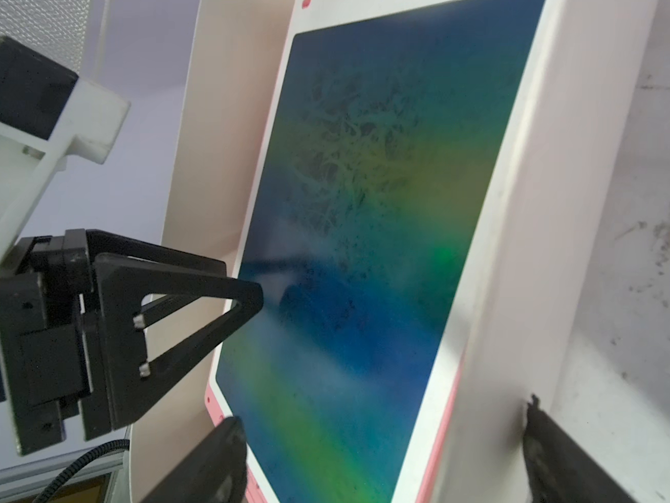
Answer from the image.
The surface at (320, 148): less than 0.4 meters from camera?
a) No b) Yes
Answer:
b)
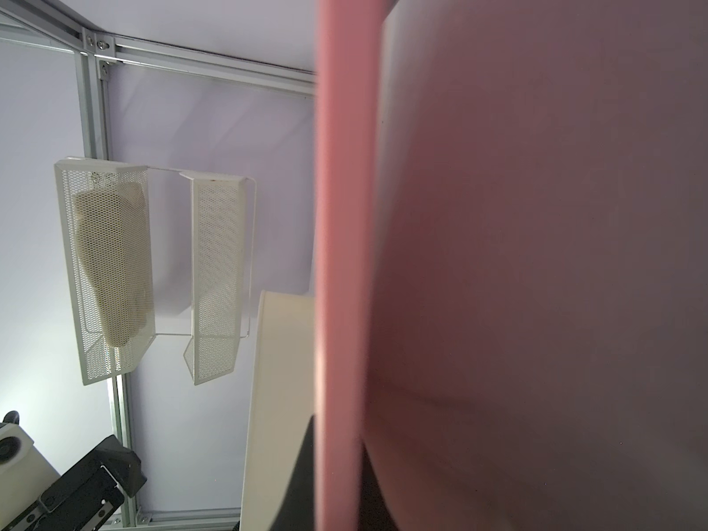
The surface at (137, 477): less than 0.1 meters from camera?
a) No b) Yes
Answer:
a)
